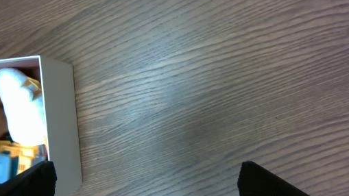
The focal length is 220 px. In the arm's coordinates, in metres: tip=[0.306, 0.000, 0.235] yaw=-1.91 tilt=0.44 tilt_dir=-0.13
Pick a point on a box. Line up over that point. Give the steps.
Box: pixel (60, 121)
Where the gripper would land: (160, 116)
Gap right in the image ≈ -0.133 m
Gap up in the image ≈ -0.004 m
Image right, in the arm's axes = (cos(yaw), sin(yaw)) = (cos(-1.91), sin(-1.91)) = (-0.333, -0.943)
Image up, in the arm's axes = (-sin(yaw), cos(yaw)) = (0.943, -0.333)
Move = gap right × image right + gap up × image up = -0.133 × (-0.333, -0.943) + (-0.004) × (0.943, -0.333) = (0.041, 0.127) m
New position = tip + move = (0.306, 0.000) + (0.041, 0.127) = (0.347, 0.127) m
Distance to move = √(0.041² + 0.127²) = 0.133 m
Lined up to begin with (within 0.02 m)? 0.133 ≥ 0.02, so no
